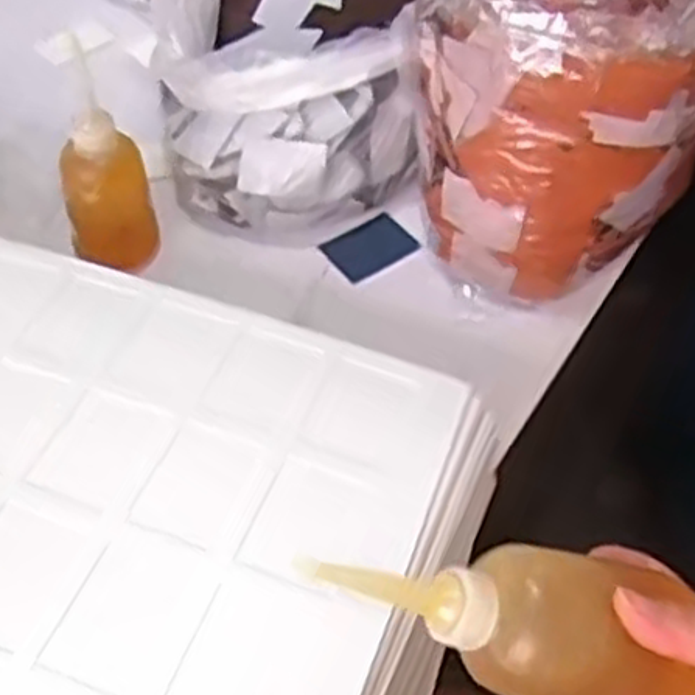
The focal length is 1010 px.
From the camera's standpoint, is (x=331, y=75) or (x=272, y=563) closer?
(x=272, y=563)

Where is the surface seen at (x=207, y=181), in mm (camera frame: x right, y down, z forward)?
(-107, -127, 759)

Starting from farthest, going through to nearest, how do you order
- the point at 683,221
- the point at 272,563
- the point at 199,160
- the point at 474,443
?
the point at 683,221 > the point at 199,160 > the point at 474,443 > the point at 272,563

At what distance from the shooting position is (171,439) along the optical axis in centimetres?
54.1

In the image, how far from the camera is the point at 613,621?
15.69 inches

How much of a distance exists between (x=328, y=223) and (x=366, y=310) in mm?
78

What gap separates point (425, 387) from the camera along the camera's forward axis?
595mm

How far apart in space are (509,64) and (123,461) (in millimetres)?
335

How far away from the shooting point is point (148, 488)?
1.700ft

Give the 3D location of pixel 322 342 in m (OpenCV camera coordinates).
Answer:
(-0.015, -0.003, 0.599)

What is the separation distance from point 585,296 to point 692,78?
0.173m

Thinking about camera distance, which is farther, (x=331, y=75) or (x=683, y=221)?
(x=683, y=221)

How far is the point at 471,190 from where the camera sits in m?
0.695

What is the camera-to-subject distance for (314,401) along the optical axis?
56.7cm

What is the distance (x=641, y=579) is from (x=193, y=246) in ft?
1.540

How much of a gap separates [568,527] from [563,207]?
38.37 inches

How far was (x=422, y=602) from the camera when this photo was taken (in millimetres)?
383

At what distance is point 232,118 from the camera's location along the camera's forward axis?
74.7cm

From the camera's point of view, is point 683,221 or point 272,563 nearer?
point 272,563

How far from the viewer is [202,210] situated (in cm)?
78.1

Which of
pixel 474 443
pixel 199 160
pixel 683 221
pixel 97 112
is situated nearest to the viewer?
pixel 474 443

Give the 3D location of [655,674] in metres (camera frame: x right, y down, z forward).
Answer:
(0.119, 0.126, 0.399)

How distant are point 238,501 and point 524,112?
12.12 inches
